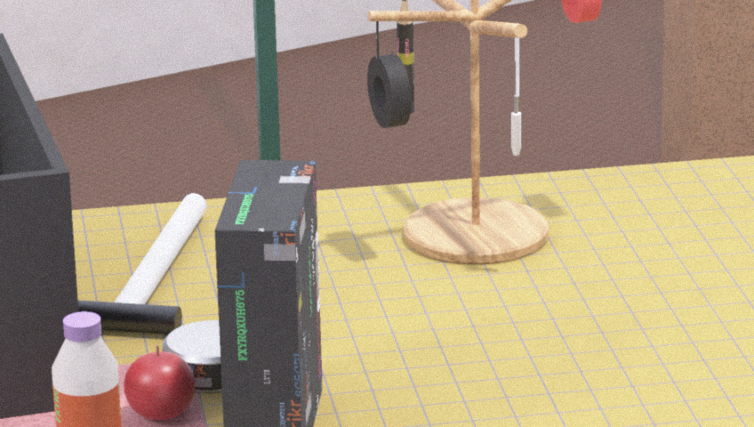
Prompt: Along the optical axis, what's the offset from the box at (x=269, y=295) to the hammer at (x=148, y=278)?
[A] 0.37 m
[B] 0.10 m
[C] 0.20 m
[D] 0.71 m
Response: [A] 0.37 m

Prompt: how far away is the bottle at (x=85, y=376) from the camera in this shot
[A] 2.22 m
[B] 6.22 m
[C] 1.33 m
[D] 3.72 m
Response: [A] 2.22 m

Prompt: Which lies at a shorter distance from the camera: the point at (x=480, y=207) or the point at (x=42, y=92)?
[A] the point at (x=42, y=92)
[B] the point at (x=480, y=207)
Response: [B] the point at (x=480, y=207)

Prompt: Estimate depth: the point at (x=247, y=407).
[A] 3.33 m
[B] 1.53 m
[C] 2.26 m
[D] 4.92 m
Response: [C] 2.26 m

